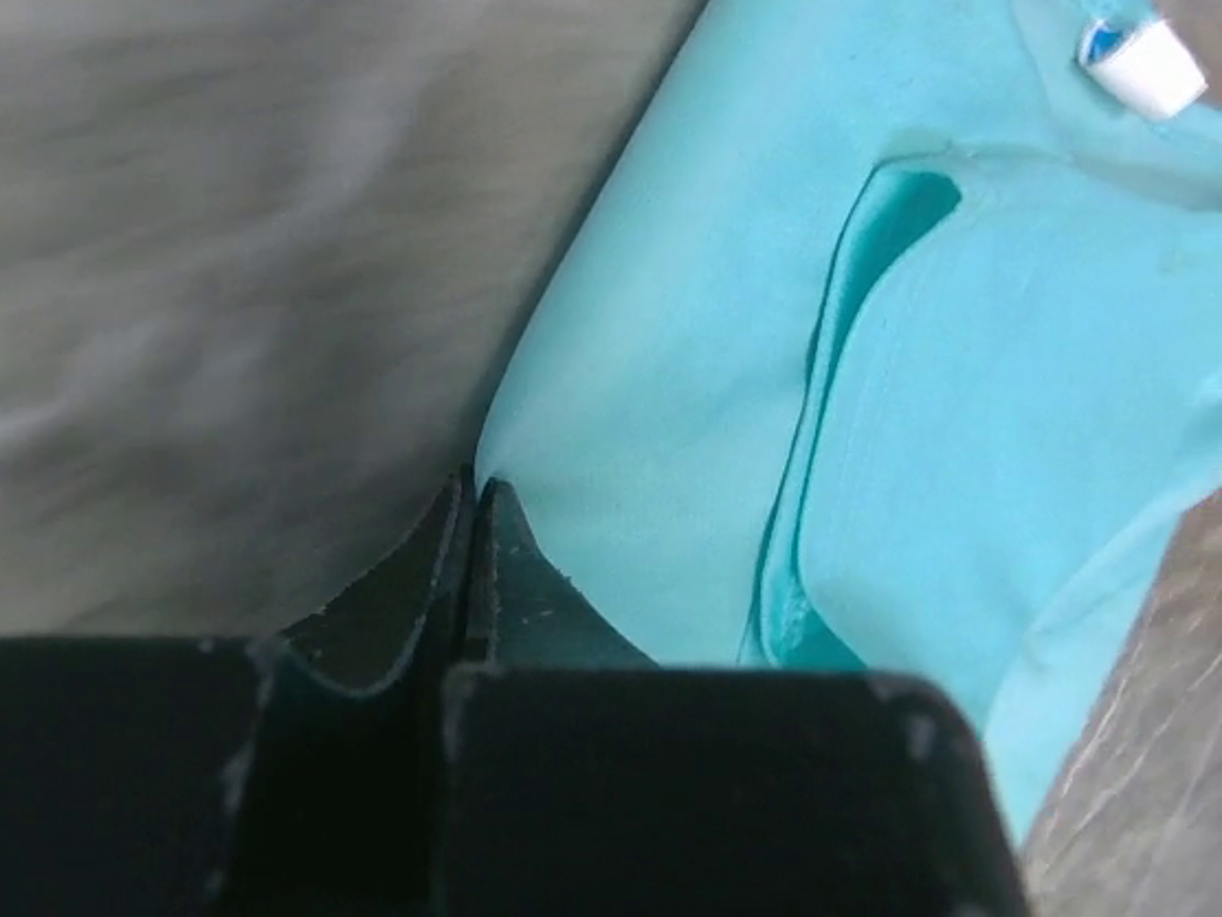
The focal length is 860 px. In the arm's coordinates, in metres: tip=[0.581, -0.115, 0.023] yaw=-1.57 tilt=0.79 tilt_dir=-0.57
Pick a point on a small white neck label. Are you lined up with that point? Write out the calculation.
Small white neck label: at (1146, 69)
Going straight down, the gripper lands at: (471, 489)
Gap right in the image ≈ 0.167 m
Gap up in the image ≈ 0.081 m
Image right, in the arm's axes = (cos(yaw), sin(yaw)) = (cos(-1.57), sin(-1.57)) = (0.001, -1.000)
Image up, in the arm's axes = (-sin(yaw), cos(yaw)) = (1.000, 0.001)
Move = gap right × image right + gap up × image up = 0.167 × (0.001, -1.000) + 0.081 × (1.000, 0.001) = (0.081, -0.167) m
Goal = tip + move = (0.581, -0.115) + (0.081, -0.167) = (0.662, -0.282) m
Length of the move = √(0.081² + (-0.167)²) = 0.186 m
Lined up (within 0.02 m)? 0.186 ≥ 0.02, so no
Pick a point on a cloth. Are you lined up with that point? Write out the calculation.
Cloth: at (862, 388)
Going straight down, the gripper lands at: (471, 489)
Gap right in the image ≈ 0.099 m
Gap up in the image ≈ 0.009 m
Image right, in the arm's axes = (cos(yaw), sin(yaw)) = (cos(-1.57), sin(-1.57)) = (0.001, -1.000)
Image up, in the arm's axes = (-sin(yaw), cos(yaw)) = (1.000, 0.001)
Move = gap right × image right + gap up × image up = 0.099 × (0.001, -1.000) + 0.009 × (1.000, 0.001) = (0.009, -0.099) m
Goal = tip + move = (0.581, -0.115) + (0.009, -0.099) = (0.590, -0.214) m
Length of the move = √(0.009² + (-0.099)²) = 0.099 m
Lined up (within 0.02 m)? 0.099 ≥ 0.02, so no
